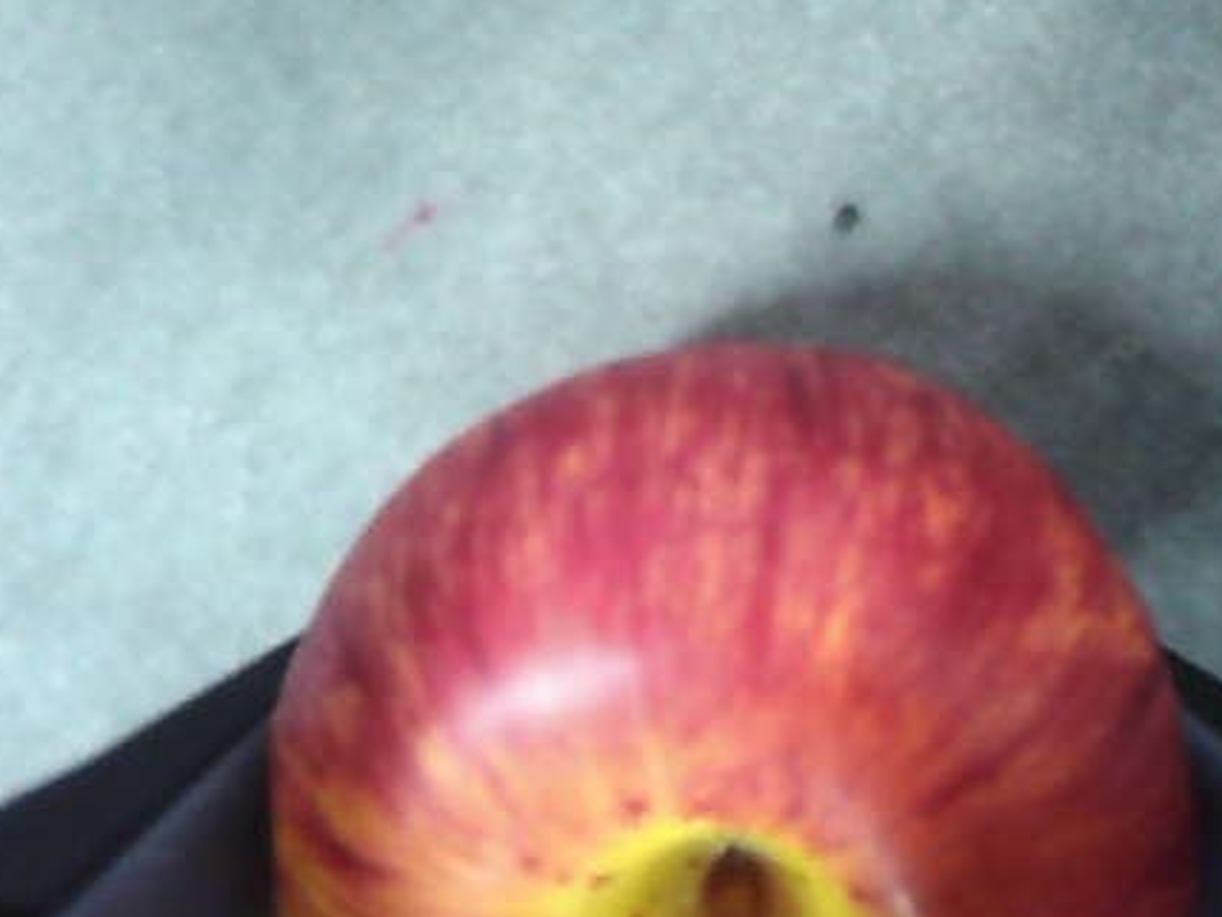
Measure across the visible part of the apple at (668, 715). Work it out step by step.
True size: about 6.5 cm
Opposite edges: (275, 715), (1177, 715)
Size in the image = 1177 - 275 = 902 px
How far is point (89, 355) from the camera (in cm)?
15.6
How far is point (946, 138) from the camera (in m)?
0.138
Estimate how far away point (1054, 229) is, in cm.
13.8
